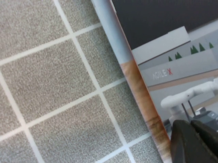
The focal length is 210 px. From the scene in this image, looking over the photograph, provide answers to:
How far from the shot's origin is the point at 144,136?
0.435 feet

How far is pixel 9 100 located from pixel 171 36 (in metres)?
0.103

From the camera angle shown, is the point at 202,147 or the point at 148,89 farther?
the point at 148,89

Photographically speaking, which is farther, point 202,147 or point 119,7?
point 119,7

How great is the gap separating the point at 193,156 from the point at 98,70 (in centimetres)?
7.5

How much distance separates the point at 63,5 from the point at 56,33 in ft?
0.063

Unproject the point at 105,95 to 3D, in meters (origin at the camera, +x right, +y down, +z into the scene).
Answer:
(-0.002, 0.007, 0.130)

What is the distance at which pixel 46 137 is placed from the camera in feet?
0.394

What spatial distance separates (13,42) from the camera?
0.122m

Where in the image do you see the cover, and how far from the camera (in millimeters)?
[177,65], 125 millimeters

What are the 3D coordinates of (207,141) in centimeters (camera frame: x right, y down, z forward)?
(4.3, 2.5, 8.9)

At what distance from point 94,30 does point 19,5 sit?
4.7cm

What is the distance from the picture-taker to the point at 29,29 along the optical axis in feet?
0.408

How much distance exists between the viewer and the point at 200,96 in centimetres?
12.5

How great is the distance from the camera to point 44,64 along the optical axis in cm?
12.4

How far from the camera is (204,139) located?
0.091 meters

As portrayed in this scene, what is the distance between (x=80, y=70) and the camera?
128 millimetres
